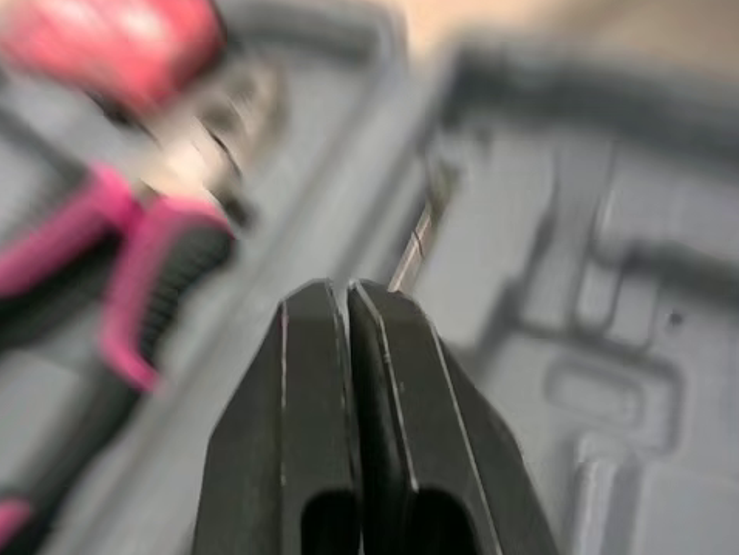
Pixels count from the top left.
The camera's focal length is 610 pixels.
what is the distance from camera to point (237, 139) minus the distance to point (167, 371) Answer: approx. 44 millimetres
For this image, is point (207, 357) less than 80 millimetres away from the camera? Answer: no
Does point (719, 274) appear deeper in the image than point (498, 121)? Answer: no
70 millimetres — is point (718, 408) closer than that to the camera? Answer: no
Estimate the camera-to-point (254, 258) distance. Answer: approx. 124 millimetres
